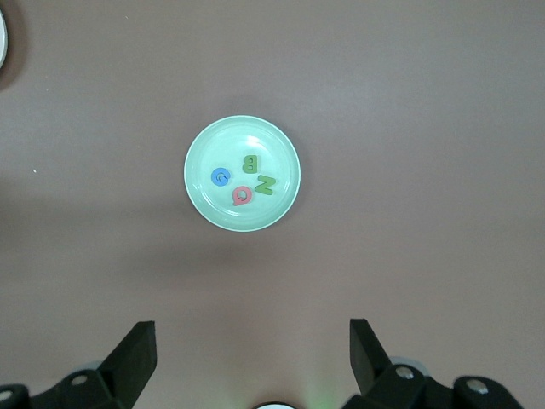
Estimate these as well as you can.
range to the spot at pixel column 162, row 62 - 553 millimeters.
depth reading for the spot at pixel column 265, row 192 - 587 millimeters.
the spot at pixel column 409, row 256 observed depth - 613 millimeters.
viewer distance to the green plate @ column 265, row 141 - 571 millimeters.
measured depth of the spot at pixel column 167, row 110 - 567 millimeters.
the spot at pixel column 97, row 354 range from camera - 649 millimeters.
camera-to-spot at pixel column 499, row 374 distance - 657 millimeters.
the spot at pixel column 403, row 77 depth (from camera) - 556 millimeters.
